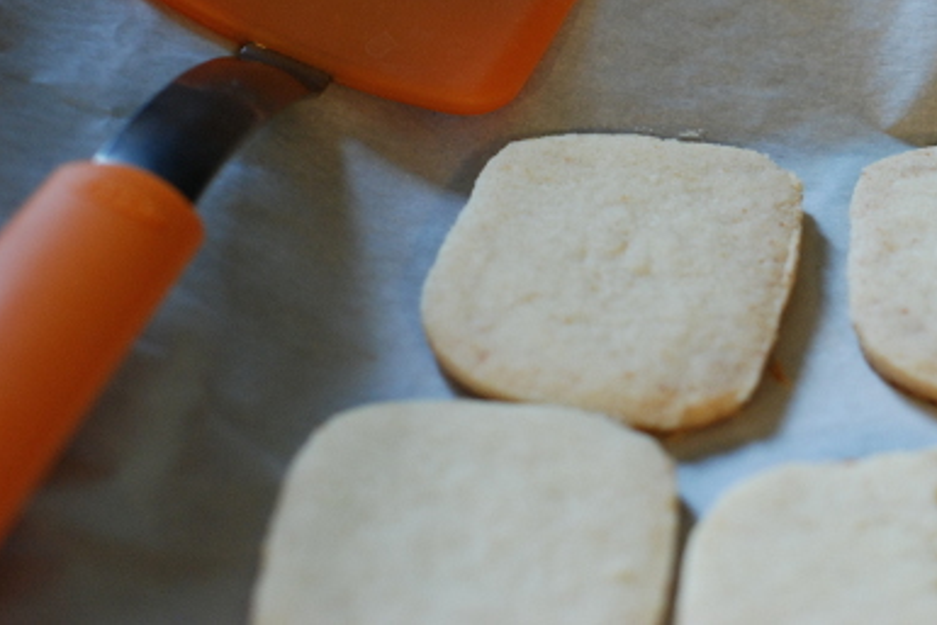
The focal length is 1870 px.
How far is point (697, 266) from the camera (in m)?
0.277
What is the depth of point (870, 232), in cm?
28.4
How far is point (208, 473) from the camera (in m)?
0.248
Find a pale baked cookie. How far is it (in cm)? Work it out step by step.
Pixel: (616, 278)
Edge pixels: (422, 302), (797, 254)
Apparent size = sqrt((797 - 422)^2 + (302 - 254)^2) = 378 px
Actual size: about 5.5 cm
Distance from the camera = focal length * actual size / apparent size = 1870 * 5.5 / 378 = 27.2 cm
